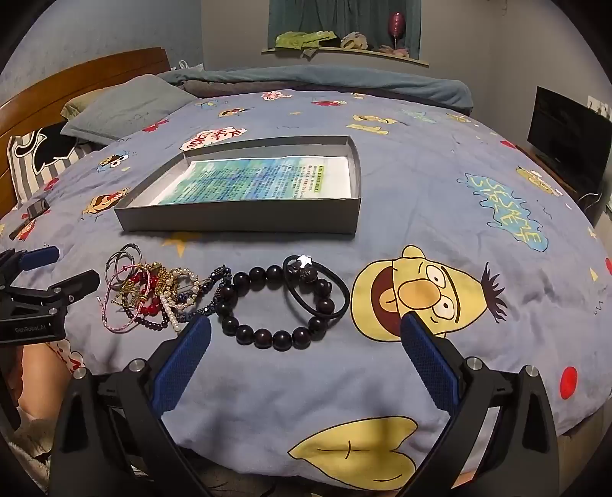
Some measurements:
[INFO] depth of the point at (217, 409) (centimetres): 13.5
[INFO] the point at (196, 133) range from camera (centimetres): 53.3
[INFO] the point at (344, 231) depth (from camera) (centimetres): 20.7
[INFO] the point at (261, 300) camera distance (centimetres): 19.0
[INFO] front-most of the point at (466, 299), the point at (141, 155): point at (466, 299)
